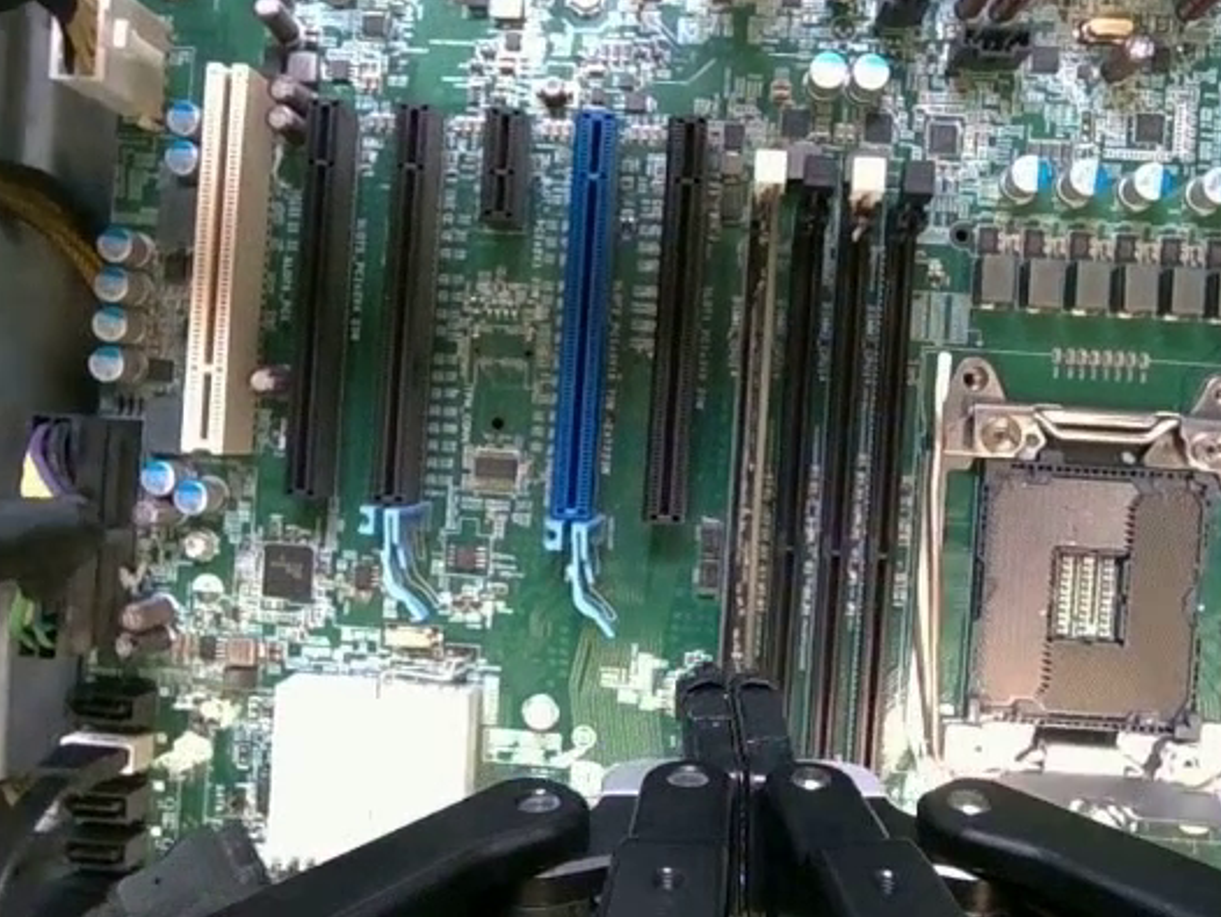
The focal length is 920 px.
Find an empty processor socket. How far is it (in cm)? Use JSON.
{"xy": [1089, 567], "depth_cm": 20.3}
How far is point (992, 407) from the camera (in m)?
0.20
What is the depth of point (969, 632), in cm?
20.3
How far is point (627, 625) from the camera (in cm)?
20.8
